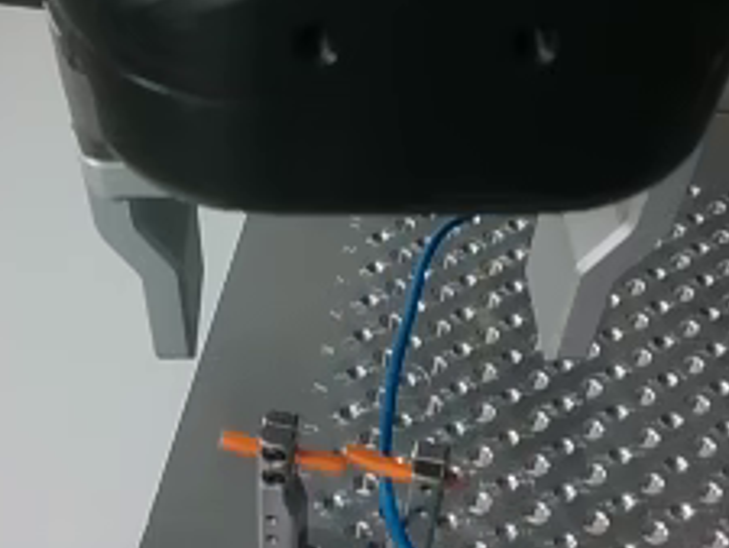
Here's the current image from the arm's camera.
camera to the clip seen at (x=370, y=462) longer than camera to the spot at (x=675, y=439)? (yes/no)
No
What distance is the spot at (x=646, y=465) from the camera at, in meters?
Roughly 0.37 m.
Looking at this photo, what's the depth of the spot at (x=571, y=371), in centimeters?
Roughly 39 cm.
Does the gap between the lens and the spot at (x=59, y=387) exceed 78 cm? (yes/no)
Yes
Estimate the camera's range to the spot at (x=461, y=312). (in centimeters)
Roughly 42 cm from the viewpoint.
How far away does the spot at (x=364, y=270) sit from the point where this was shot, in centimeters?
43 cm, roughly.
